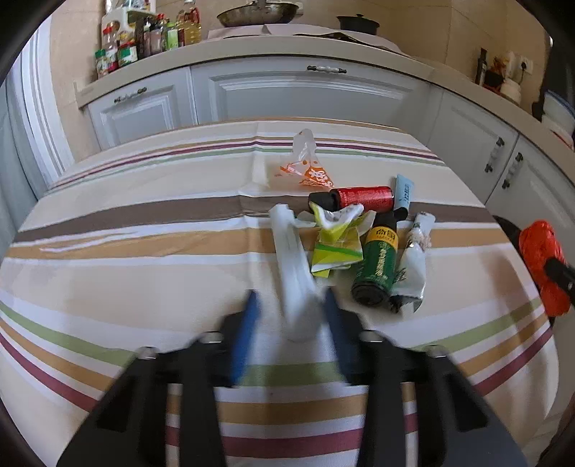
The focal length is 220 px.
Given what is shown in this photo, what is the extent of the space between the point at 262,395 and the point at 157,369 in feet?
0.18

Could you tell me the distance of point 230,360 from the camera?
2.71 inches

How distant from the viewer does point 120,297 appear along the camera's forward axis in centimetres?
11.8

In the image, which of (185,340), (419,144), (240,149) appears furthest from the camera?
(419,144)

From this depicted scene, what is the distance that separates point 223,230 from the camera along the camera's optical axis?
16.3 cm

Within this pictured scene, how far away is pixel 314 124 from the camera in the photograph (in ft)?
1.09

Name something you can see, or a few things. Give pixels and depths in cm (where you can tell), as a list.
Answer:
- blue strip [404,192]: 18.3 cm
- red bottle [362,198]: 16.3 cm
- clear orange bag [308,169]
- squashed white tube [413,262]: 12.8 cm
- yellow-green packet [335,248]: 13.4 cm
- table [108,252]: 14.3 cm

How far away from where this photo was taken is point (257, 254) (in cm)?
15.0

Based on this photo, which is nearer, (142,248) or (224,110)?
(142,248)

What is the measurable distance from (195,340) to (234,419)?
0.05 meters

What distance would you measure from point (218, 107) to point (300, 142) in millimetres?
524

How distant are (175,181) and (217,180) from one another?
0.05 metres

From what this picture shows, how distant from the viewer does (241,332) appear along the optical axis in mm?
84

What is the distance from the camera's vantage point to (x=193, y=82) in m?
0.47

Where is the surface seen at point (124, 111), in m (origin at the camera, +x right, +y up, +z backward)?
(-0.525, 0.408, -0.451)

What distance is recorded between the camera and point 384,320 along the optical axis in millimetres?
119

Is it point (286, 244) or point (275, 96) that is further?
point (275, 96)

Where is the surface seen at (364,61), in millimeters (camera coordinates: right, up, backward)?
(224, 544, -472)
